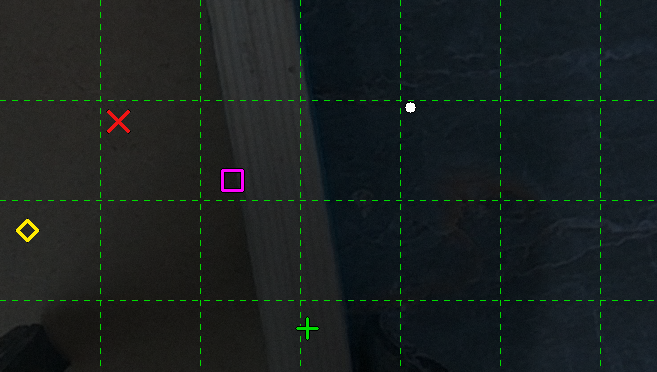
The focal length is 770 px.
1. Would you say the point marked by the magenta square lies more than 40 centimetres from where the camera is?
no
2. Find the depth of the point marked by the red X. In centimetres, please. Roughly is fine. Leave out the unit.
14
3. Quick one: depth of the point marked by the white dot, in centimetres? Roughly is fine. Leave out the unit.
15
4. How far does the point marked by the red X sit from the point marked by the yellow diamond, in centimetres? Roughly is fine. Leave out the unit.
3
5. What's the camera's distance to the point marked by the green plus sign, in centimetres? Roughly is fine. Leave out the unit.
14
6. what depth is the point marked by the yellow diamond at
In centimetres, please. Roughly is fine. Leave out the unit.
15
